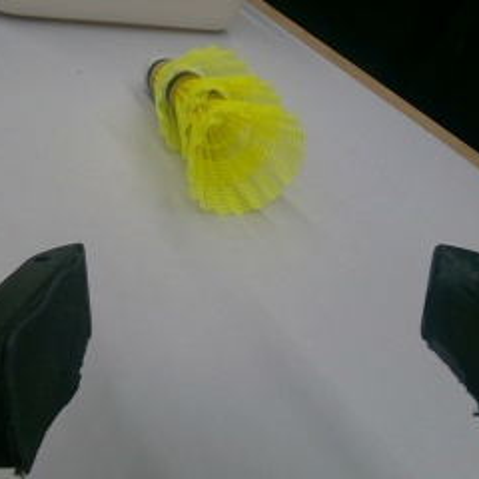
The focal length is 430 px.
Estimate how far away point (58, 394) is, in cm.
8.0
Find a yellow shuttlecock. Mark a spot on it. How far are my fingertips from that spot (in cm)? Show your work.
Where the fingertips would meet: pixel (252, 273), depth ~ 11.2 cm
Yellow shuttlecock: pixel (226, 124), depth ~ 23.9 cm
Forward = object depth - fingertip depth = 23.9 - 11.2 = 12.7 cm
Right of the fingertips ~ -0.4 cm
Down from the fingertips ~ -7.3 cm
Straight-line distance = sqrt(forward**2 + right**2 + down**2) = sqrt(12.7**2 + (-0.4)**2 + (-7.3)**2) = 14.7 cm
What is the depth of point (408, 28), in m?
1.328
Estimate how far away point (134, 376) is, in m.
0.158
